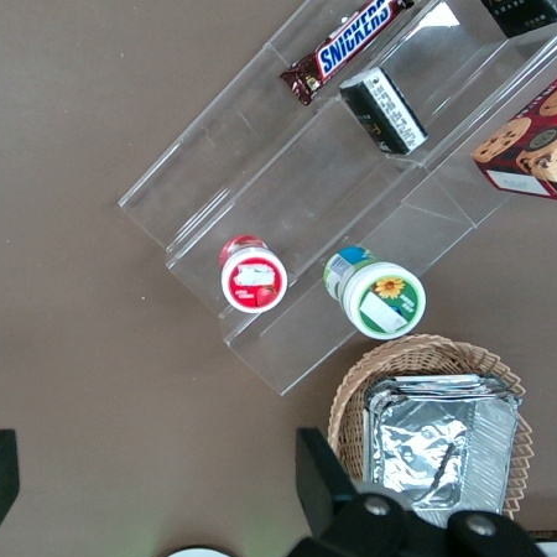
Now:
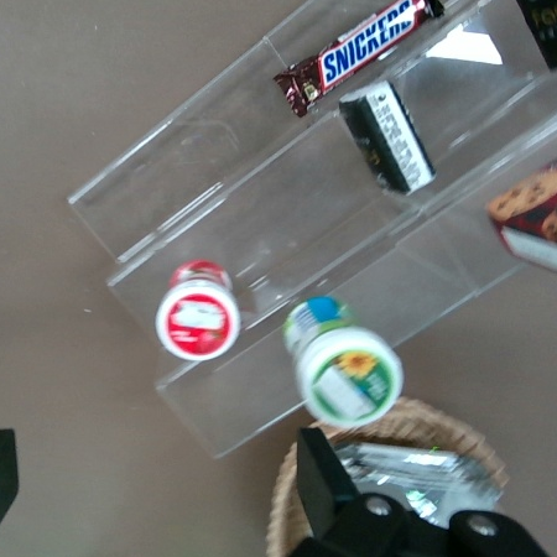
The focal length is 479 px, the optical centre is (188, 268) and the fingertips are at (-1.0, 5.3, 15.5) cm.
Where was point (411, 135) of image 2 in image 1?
[403, 107]
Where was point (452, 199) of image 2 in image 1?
[443, 154]
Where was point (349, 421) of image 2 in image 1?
[391, 333]
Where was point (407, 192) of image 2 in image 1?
[407, 152]
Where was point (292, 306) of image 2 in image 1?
[325, 260]
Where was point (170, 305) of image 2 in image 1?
[230, 269]
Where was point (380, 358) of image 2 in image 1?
[407, 280]
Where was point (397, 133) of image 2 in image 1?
[392, 106]
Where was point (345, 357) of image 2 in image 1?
[380, 284]
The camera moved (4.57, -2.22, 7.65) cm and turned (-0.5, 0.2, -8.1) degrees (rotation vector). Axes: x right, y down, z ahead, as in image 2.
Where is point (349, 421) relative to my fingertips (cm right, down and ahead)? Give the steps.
Same point in image 1: (391, 333)
Lens distortion: small
Corrected for the turn = (391, 333) rotated by (0.5, -0.2, 8.1) degrees = (378, 356)
Parallax in y = 356 - 421 = -65 px
Pixels from centre = 356 - 268 = 88 px
Depth = (focal length * move down - pixels from centre * move ahead) / parallax = (479 * (-2.22) - 88 * 7.65) / (-65) = (-1063.38 - 673.2) / (-65) = -1736.58 / (-65) = 26.7 cm
Right of the camera = (x - centre x) * depth / focal length = (349 - 188) * 26.7 / 479 = 9.0 cm
Down from the camera = (y - centre y) * depth / focal length = (421 - 268) * 26.7 / 479 = 8.5 cm
Offset = (right, down, depth) - fingertips = (9.0, 8.5, 26.7) - (-1.0, 5.3, 15.5) = (10.0, 3.2, 11.2) cm
Between the fingers? no
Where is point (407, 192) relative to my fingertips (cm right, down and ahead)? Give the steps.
Same point in image 1: (407, 152)
Lens distortion: small
Corrected for the turn = (407, 152) rotated by (0.5, -0.2, 8.1) degrees = (420, 180)
Parallax in x = 420 - 407 = 13 px
Pixels from centre = 420 - 188 = 232 px
Depth = (focal length * move right - pixels from centre * move ahead) / parallax = (479 * 4.57 - 232 * 7.65) / 13 = (2189.03 - 1774.8) / 13 = 414.23 / 13 = 31.9 cm
Right of the camera: about 14.7 cm
Down from the camera: about -5.1 cm
Offset = (right, down, depth) - fingertips = (14.7, -5.1, 31.9) - (-1.0, 5.3, 15.5) = (15.7, -10.4, 16.4) cm
Between the fingers? no
